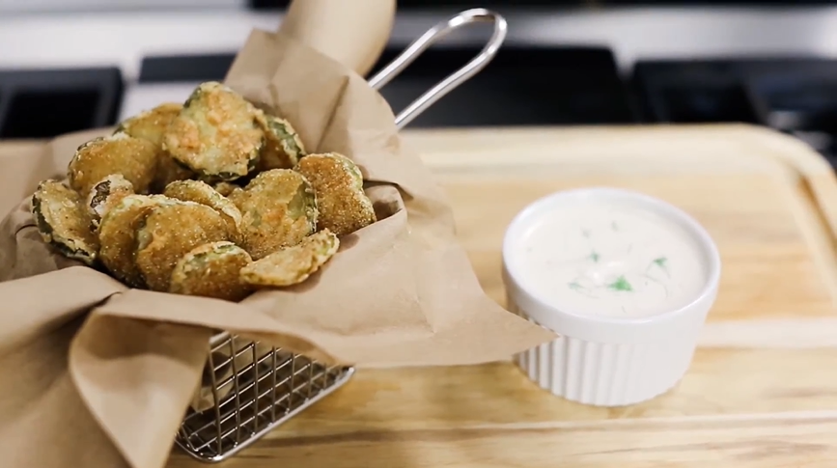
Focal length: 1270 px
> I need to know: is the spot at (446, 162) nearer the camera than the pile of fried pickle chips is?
no
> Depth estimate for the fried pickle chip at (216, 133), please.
44 cm
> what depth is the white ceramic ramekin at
44 cm
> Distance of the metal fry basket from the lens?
43 cm
